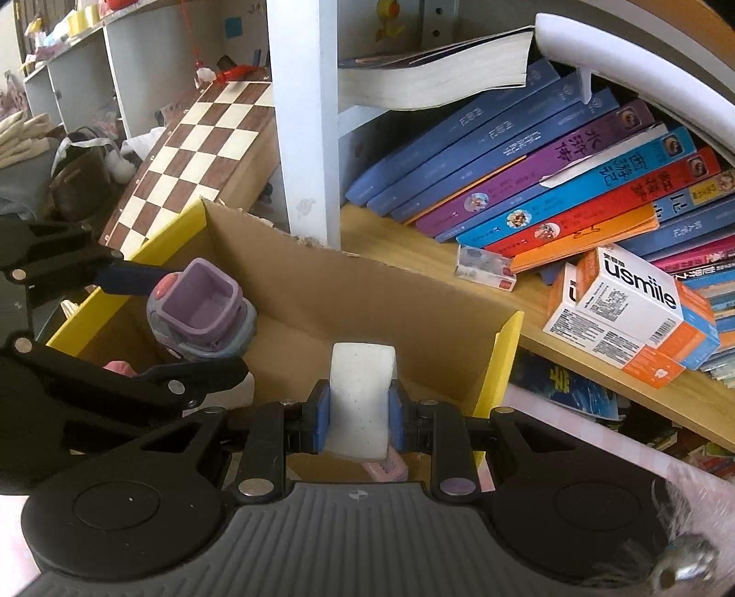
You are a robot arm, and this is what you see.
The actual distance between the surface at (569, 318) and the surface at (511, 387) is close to 3.0 inches.
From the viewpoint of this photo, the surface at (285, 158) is 9.0 inches away.
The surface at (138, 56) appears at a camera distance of 13.6 inches.
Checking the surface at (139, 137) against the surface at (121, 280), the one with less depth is the surface at (121, 280).
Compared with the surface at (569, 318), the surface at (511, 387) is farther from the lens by 1.4 inches.
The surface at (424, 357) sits 9.3 inches from the camera.
